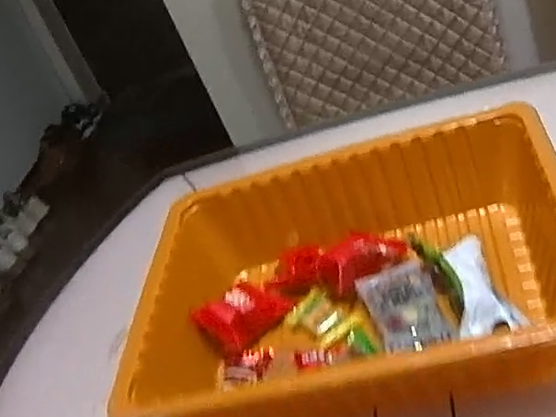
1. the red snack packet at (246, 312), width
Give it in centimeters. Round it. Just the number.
4
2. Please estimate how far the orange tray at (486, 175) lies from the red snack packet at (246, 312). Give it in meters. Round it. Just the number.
0.19
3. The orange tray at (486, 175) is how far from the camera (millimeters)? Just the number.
475
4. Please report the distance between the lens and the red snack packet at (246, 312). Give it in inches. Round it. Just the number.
18
